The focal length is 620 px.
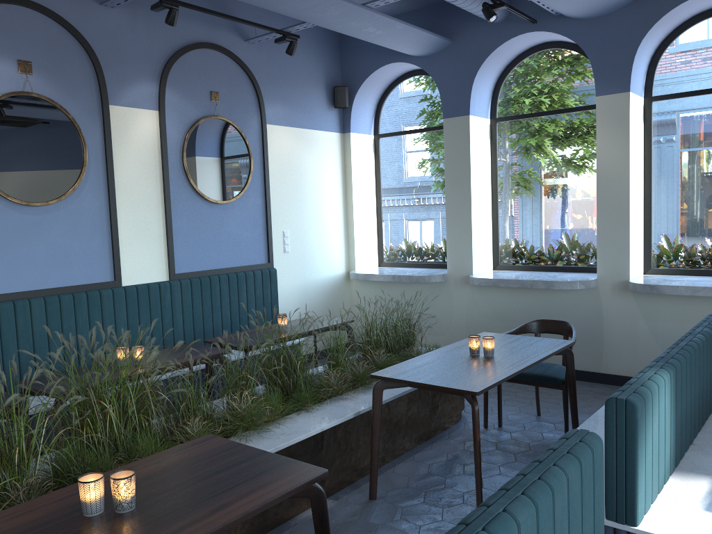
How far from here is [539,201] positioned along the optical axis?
660cm

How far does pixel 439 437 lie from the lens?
4.63 m

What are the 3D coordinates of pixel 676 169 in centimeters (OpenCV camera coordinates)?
(298, -91, 575)

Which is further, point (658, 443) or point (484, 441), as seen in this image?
point (484, 441)

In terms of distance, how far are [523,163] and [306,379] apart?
152 inches

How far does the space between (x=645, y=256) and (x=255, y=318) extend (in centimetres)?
392

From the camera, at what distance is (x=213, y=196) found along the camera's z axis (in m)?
6.02

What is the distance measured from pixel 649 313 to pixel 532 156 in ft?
6.75

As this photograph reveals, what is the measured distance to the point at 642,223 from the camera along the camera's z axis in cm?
590

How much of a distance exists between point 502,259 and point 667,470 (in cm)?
432

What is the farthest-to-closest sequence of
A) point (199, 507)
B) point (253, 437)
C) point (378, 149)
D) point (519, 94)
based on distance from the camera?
1. point (378, 149)
2. point (519, 94)
3. point (253, 437)
4. point (199, 507)

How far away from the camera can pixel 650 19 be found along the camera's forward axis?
532 cm

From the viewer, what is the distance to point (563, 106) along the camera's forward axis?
635 cm

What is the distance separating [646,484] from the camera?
244cm

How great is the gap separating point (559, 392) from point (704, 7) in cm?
362

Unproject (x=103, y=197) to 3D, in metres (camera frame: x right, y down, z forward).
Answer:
(-2.11, -0.58, 5.14)

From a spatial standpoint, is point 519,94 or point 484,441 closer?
point 484,441

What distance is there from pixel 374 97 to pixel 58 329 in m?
4.61

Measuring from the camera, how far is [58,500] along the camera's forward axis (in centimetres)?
210

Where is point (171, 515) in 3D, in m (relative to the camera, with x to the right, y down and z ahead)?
(-0.59, 0.79, 1.96)

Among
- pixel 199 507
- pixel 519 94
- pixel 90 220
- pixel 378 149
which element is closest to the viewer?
pixel 199 507

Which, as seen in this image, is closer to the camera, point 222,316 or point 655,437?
point 655,437

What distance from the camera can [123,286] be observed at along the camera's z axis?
530cm
